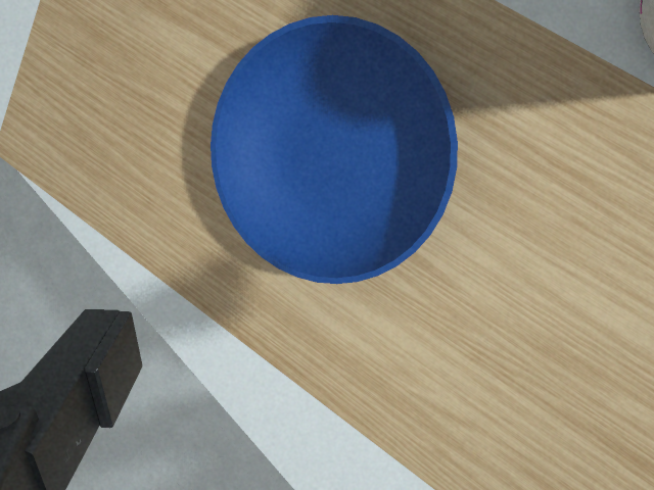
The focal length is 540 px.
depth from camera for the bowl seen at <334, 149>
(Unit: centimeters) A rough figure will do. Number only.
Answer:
27
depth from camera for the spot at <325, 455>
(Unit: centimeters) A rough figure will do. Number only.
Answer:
31
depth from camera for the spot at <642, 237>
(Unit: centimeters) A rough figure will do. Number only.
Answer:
23
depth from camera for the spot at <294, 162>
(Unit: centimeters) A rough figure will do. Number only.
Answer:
28
